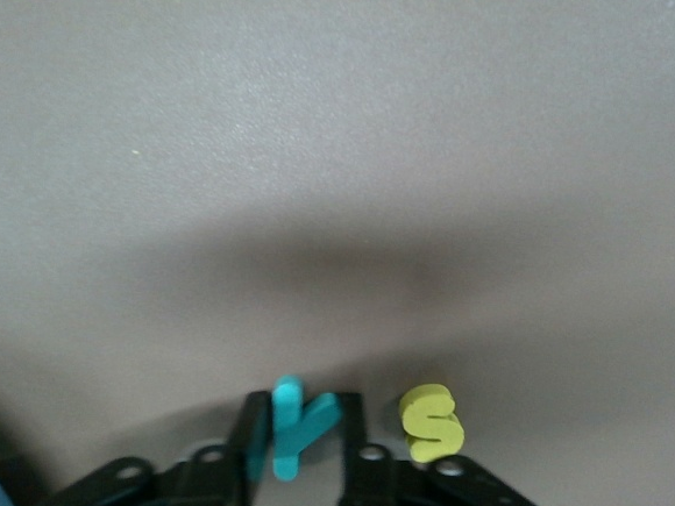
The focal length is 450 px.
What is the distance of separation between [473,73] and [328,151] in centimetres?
5.2

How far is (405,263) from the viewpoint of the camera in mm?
151

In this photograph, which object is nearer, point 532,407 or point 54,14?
point 54,14

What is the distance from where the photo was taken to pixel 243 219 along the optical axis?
147 millimetres

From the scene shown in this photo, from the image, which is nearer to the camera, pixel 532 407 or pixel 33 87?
pixel 33 87

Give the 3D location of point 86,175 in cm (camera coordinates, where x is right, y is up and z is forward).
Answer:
(-8.1, 2.5, 14.3)

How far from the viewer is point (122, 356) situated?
6.00 inches

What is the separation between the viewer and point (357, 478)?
0.347 feet

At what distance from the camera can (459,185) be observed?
0.484 feet

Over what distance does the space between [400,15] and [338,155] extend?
0.154ft

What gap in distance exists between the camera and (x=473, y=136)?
0.477ft

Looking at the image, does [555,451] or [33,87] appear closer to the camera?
[33,87]

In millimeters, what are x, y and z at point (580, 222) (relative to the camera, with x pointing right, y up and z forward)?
(81, 10, 151)

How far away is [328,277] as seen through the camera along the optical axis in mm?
151

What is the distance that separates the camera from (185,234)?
147 millimetres

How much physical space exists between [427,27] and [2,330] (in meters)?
0.171

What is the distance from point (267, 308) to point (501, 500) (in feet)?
0.287

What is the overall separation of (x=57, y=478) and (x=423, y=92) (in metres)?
0.182

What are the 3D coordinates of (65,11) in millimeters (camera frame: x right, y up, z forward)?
(-83, 74, 136)

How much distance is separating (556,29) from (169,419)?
0.597ft

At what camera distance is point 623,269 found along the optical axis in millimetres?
154
